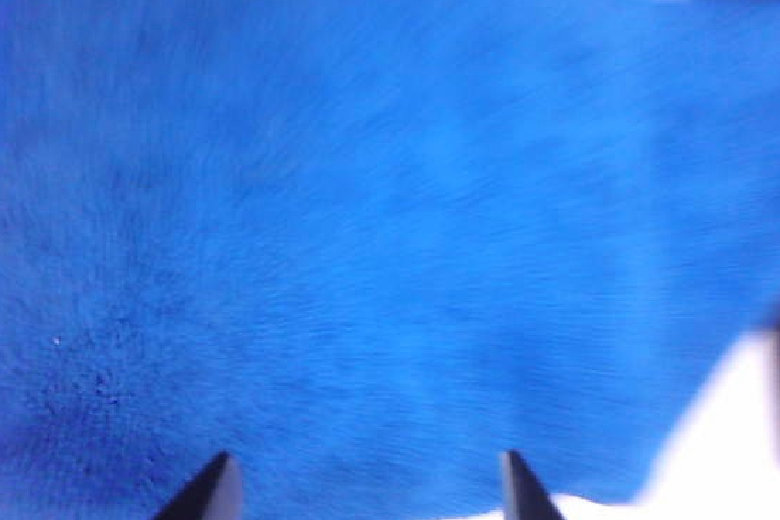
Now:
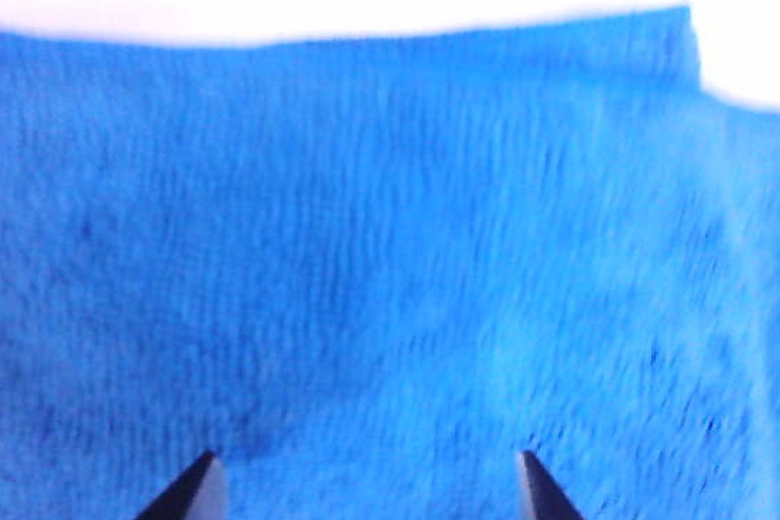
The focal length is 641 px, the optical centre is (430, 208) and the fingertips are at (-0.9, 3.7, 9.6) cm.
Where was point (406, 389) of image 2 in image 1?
[367, 156]
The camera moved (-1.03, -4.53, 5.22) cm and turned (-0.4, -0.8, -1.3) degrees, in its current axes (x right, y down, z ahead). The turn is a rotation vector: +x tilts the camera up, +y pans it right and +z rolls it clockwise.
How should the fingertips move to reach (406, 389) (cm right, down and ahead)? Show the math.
In image 1: (367, 156)
Lens distortion: small
Corrected for the turn = (367, 156) rotated by (0.4, 0.8, 1.3) degrees = (377, 150)
Parallax in y = 150 - 389 = -239 px
Pixels from centre = 150 - 208 = -58 px
Depth = (focal length · move down - pixels from centre · move ahead) / parallax = (641 · (-4.53) - (-58) · 5.22) / (-239) = (-2903.73 - (-302.76)) / (-239) = -2600.97 / (-239) = 10.9 cm
Right of the camera = (x - centre x) · depth / focal length = (406 - 430) · 10.9 / 641 = -0.4 cm
Down from the camera = (y - centre y) · depth / focal length = (389 - 208) · 10.9 / 641 = 3.1 cm
Offset = (right, down, depth) - fingertips = (-0.4, 3.1, 10.9) - (-0.9, 3.7, 9.6) = (0.5, -0.6, 1.3) cm
If I closed now, would that point be between the fingertips? maybe
